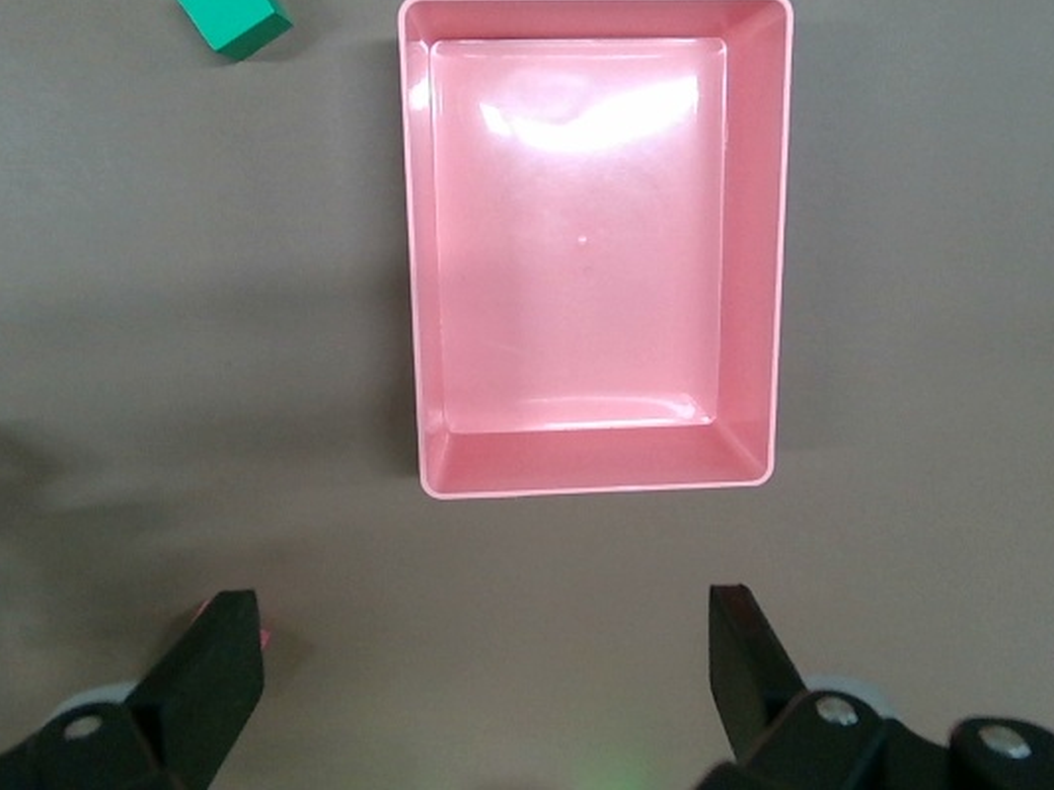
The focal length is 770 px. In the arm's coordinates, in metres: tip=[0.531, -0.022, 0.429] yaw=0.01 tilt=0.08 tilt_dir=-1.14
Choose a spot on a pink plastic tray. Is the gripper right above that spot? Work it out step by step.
Pink plastic tray: at (595, 137)
Going straight down, the gripper lands at: (498, 294)
Gap right in the picture ~ 0.074 m
Gap up in the picture ~ 0.116 m
Picture right, in the arm's axes = (cos(yaw), sin(yaw)) = (cos(0.01), sin(0.01)) = (1.000, 0.010)
Picture up, in the arm's axes = (-sin(yaw), cos(yaw)) = (-0.010, 1.000)
Move = gap right * picture right + gap up * picture up = 0.074 * (1.000, 0.010) + 0.116 * (-0.010, 1.000) = (0.073, 0.117) m
Goal = tip + move = (0.531, -0.022) + (0.073, 0.117) = (0.604, 0.095) m
Distance to move = sqrt(0.073**2 + 0.117**2) = 0.138 m
Lined up (within 0.02 m)? 0.138 >= 0.02, so no
